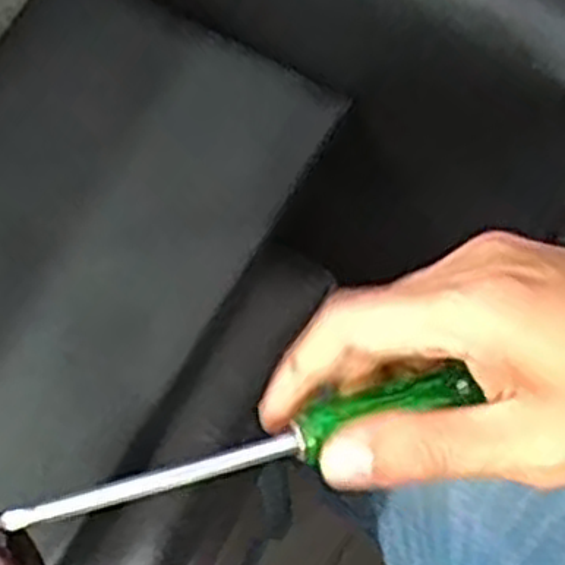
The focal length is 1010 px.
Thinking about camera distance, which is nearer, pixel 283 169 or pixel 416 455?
pixel 416 455

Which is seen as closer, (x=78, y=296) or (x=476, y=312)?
(x=476, y=312)

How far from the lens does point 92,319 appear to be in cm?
54.1

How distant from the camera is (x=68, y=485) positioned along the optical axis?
0.53 metres

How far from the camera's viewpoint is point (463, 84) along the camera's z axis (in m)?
0.56

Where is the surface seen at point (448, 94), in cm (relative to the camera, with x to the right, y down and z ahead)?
(9.0, -10.2, 57.2)

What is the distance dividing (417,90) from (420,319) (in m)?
0.30

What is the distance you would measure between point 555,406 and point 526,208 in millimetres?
310

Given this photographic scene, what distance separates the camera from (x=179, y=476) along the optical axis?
32.5 cm

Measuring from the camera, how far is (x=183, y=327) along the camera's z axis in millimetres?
546

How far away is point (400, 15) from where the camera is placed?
554 millimetres

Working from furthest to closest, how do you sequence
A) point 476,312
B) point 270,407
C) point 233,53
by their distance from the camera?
point 233,53, point 270,407, point 476,312

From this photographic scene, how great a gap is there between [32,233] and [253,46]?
6.97 inches

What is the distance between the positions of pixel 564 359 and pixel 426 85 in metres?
0.31

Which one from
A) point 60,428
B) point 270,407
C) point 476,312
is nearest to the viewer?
point 476,312

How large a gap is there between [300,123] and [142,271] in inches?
4.82

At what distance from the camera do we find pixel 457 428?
0.32m

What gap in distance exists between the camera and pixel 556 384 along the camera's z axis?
30.2 centimetres

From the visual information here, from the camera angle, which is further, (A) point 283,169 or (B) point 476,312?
(A) point 283,169

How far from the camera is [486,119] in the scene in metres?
0.57

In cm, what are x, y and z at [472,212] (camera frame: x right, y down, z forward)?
(11.2, -4.1, 61.8)

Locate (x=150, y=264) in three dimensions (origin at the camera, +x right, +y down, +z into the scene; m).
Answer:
(-0.072, -0.010, 0.548)
